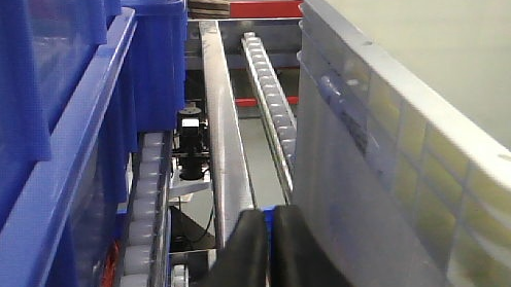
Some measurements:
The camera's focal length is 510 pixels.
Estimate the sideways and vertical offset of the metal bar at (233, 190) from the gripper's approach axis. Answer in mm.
Move 27 millimetres left and 165 millimetres down.
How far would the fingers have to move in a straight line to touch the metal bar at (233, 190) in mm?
The metal bar at (233, 190) is 350 millimetres away.
